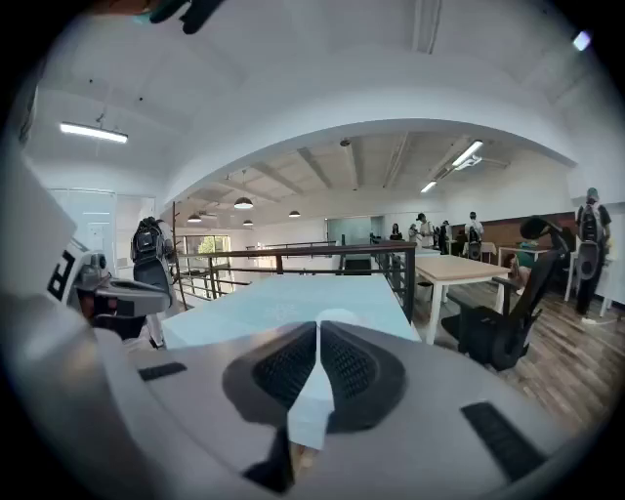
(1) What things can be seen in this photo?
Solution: Gripper, tables, office chair, railing, people, backpack, ceiling lights.
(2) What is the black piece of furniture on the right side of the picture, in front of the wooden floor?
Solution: It is a black office chair.
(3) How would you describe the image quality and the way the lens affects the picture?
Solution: Slightly soft, with strong fisheye distortion and dark corners.
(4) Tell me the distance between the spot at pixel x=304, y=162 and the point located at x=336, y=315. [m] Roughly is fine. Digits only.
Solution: 4.9
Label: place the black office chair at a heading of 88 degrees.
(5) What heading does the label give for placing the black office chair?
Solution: The label gives a heading of 88 degrees.
